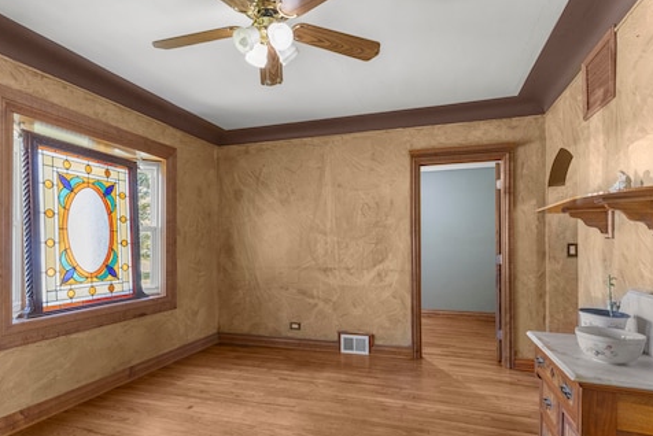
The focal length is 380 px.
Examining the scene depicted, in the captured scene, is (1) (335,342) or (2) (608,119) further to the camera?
(1) (335,342)

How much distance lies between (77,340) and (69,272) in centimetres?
56

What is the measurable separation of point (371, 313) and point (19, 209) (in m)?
3.37

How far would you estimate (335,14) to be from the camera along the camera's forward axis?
7.88ft

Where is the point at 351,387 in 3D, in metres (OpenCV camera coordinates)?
(0.22, 1.50, 3.22)

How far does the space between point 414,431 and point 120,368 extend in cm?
260

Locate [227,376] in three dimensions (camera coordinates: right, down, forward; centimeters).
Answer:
(-96, 153, 347)

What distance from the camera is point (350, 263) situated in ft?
14.3

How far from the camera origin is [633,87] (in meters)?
2.17

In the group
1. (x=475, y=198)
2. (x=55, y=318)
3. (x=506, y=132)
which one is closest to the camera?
(x=55, y=318)

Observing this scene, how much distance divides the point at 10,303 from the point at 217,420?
1.62m

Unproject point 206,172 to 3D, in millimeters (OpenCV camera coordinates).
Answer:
(-1490, -552, 4622)

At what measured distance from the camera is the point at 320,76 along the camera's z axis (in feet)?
10.7

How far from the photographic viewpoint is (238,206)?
476 centimetres

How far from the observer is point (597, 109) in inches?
103

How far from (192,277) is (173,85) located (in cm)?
209

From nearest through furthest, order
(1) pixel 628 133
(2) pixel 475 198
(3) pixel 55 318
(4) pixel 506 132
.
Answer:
(1) pixel 628 133 < (3) pixel 55 318 < (4) pixel 506 132 < (2) pixel 475 198

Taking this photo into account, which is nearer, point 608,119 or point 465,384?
point 608,119

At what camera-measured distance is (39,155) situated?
9.01 ft

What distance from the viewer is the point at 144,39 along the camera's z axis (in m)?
2.63

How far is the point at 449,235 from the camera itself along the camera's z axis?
6.62m

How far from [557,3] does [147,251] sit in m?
3.87
